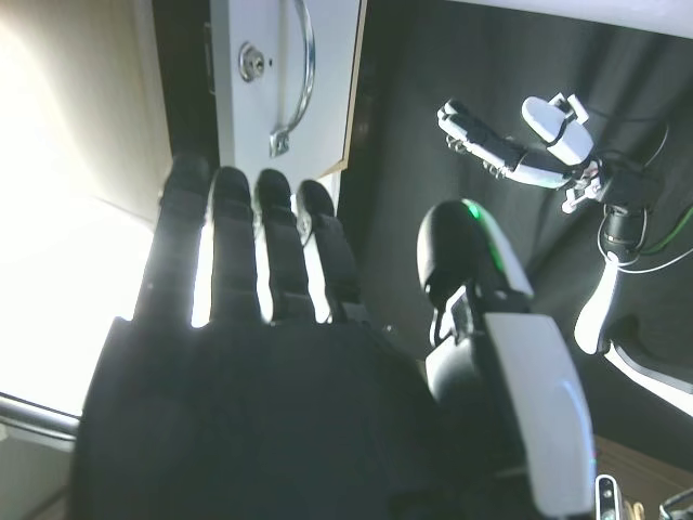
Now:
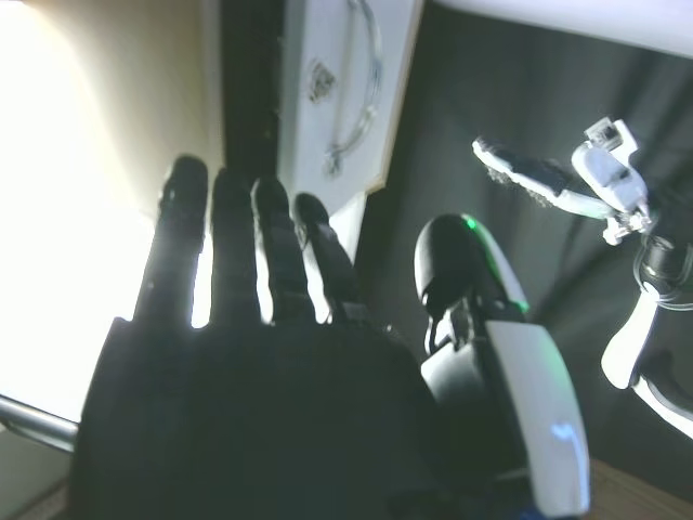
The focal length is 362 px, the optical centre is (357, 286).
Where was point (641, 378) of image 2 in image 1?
[611, 345]
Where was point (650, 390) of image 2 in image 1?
[619, 355]
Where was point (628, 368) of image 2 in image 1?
[596, 334]
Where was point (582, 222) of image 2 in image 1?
[552, 196]
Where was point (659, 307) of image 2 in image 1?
[620, 271]
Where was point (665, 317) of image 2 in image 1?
[626, 281]
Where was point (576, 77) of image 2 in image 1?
[538, 55]
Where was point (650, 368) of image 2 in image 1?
[617, 334]
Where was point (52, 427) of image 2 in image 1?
[50, 420]
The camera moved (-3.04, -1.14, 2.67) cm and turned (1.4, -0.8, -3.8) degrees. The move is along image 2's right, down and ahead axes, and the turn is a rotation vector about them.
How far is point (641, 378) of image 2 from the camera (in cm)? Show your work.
Match in image 1: (611, 345)
Lens distortion: too large to triangulate
Estimated depth ≈ 62.4 cm
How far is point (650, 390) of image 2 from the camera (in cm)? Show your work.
Match in image 1: (619, 355)
Lens distortion: too large to triangulate
Estimated depth ≈ 60.2 cm
